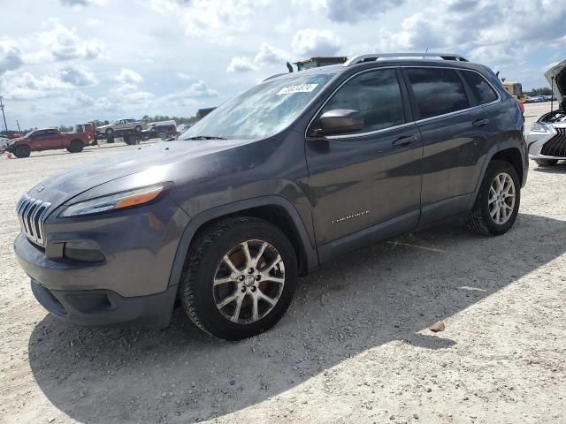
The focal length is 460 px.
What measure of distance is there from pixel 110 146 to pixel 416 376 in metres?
38.2

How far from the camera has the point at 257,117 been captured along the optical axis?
11.5ft

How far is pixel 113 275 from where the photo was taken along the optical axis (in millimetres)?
2486

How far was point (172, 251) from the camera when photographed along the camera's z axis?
257cm

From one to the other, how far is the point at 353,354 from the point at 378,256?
5.67 ft

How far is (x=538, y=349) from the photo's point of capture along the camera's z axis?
104 inches

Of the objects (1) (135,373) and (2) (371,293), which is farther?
(2) (371,293)

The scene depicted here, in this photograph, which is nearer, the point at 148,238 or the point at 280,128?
the point at 148,238

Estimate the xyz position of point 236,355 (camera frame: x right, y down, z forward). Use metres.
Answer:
(-0.28, 0.87, 2.79)

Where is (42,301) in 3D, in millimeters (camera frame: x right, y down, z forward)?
(-1500, 561, 2873)

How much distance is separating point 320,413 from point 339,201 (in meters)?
1.48

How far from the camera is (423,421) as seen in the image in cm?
213

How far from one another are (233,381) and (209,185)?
1115 mm

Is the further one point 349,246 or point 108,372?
point 349,246

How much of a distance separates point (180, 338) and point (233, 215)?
92 cm

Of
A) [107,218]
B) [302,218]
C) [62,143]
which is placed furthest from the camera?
[62,143]

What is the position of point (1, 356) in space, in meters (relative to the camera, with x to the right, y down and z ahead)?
(-1.84, 0.95, 3.01)

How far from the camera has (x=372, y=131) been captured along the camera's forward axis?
11.6ft

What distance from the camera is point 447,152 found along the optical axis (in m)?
4.02

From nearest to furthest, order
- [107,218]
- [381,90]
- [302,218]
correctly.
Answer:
[107,218], [302,218], [381,90]

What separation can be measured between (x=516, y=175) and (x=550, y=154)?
407cm

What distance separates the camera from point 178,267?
2.61m

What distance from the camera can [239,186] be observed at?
280 cm
